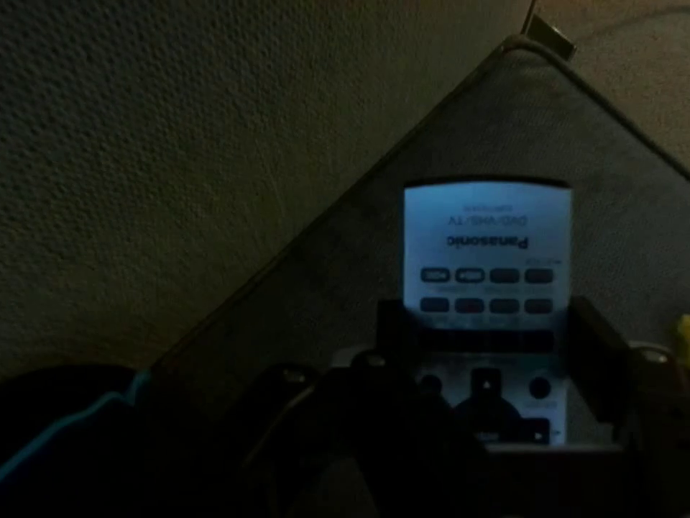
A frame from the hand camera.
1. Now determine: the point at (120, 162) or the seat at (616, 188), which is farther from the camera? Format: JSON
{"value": "seat at (616, 188)"}
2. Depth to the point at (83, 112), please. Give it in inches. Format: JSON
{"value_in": 7.2}
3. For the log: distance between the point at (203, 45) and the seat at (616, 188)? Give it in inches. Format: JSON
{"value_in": 11.3}
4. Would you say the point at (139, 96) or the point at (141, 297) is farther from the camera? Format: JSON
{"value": "point at (141, 297)"}
